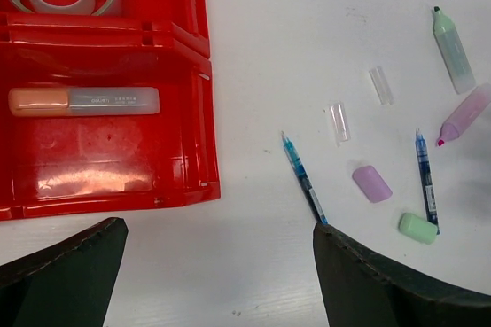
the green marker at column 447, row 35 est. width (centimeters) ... 2.2
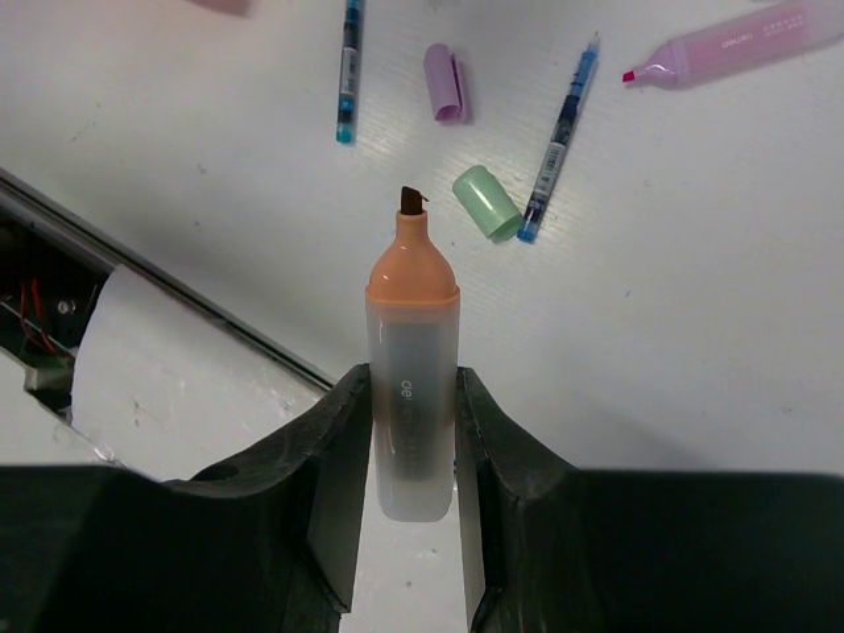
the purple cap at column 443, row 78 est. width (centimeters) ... 2.0
